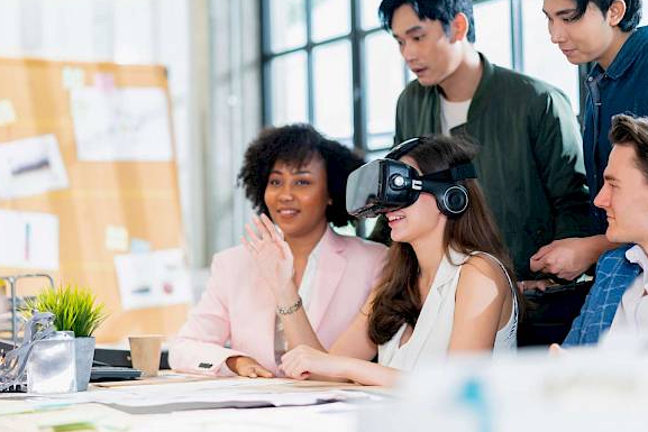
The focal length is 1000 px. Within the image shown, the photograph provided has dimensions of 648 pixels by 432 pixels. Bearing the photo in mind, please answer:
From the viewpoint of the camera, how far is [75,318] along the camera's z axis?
233cm

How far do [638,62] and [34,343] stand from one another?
5.41ft

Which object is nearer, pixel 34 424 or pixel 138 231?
pixel 34 424

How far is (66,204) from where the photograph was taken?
211 inches

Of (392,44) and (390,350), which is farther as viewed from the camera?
(392,44)

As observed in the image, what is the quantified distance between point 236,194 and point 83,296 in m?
3.79

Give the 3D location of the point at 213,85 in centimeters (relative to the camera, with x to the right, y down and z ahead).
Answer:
(-68, -81, 622)

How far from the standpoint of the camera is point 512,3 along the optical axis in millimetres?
4408

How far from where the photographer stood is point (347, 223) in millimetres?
3268

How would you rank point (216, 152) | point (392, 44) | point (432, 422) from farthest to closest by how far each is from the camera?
point (216, 152) → point (392, 44) → point (432, 422)

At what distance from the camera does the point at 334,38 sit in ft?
18.4

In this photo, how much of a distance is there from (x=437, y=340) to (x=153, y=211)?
343cm

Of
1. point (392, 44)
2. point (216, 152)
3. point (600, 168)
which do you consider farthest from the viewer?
point (216, 152)

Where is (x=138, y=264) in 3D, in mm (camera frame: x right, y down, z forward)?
(-1012, 264, 5485)

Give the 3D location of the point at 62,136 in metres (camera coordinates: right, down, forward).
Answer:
(-1.40, -0.43, 5.38)

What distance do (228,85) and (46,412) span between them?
4.60 meters

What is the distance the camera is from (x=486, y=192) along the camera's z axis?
10.1 ft

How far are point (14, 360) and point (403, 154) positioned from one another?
42.3 inches

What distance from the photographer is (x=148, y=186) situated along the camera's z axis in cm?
564

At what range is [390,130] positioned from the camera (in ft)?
17.2

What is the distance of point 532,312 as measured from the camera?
2.73 m

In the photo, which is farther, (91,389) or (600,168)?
(600,168)

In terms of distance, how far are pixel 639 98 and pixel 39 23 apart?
13.1 feet
